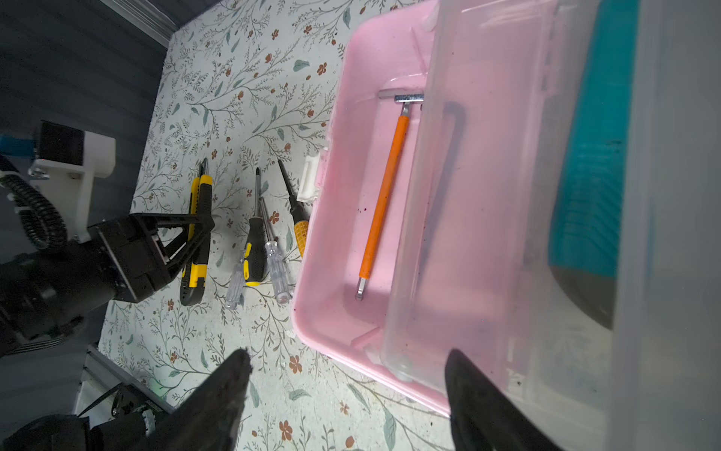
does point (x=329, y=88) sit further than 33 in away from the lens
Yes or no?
No
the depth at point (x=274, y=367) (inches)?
The camera's distance to point (x=274, y=367) comes out to 11.7 in.
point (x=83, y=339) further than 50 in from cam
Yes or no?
No
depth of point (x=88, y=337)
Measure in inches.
Point (x=88, y=337) appears at a camera distance of 21.9 in.
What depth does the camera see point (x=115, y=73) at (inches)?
The camera sees point (x=115, y=73) at a depth of 23.1 in.
